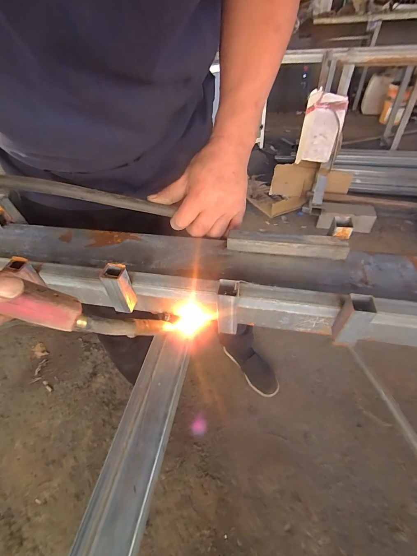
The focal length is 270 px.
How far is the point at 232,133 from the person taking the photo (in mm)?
329

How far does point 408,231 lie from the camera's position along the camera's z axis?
1.530 metres

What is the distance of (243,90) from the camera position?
320mm

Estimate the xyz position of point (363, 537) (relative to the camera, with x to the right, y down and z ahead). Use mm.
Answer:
(394, 660, 675)

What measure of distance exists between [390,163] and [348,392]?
6.953ft

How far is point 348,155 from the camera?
2.243 meters

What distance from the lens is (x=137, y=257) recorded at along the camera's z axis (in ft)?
1.113

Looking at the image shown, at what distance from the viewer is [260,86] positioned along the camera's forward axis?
0.324 m

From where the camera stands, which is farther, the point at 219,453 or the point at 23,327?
the point at 23,327

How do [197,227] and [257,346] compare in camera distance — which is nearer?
[197,227]

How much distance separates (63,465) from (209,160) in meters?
0.976

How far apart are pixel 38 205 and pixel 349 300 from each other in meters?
0.492

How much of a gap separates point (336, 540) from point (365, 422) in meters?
0.333

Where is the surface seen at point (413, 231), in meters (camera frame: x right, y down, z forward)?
(1.173, -0.267, 1.515)

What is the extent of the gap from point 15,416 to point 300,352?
108.4 cm

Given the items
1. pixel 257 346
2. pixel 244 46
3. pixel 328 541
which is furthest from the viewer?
pixel 257 346

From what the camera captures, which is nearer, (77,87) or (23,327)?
(77,87)

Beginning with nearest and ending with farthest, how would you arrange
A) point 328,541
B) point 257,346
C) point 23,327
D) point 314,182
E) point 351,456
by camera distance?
point 328,541 < point 351,456 < point 257,346 < point 23,327 < point 314,182

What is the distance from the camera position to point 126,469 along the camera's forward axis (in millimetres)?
253

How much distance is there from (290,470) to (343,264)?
2.514 feet

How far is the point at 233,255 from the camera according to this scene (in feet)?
1.099

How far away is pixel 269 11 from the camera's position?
0.294 meters

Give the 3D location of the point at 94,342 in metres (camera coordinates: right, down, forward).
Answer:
(-0.490, 0.276, 1.138)
